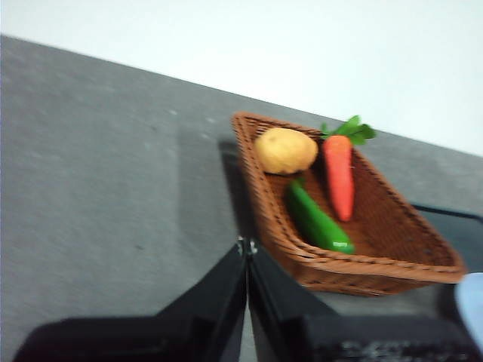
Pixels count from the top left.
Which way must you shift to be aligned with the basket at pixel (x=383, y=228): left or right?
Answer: right
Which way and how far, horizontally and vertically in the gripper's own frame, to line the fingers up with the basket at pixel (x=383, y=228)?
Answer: right 15.6 cm, down 11.6 cm
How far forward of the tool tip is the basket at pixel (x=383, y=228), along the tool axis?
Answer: approximately 23.4 cm
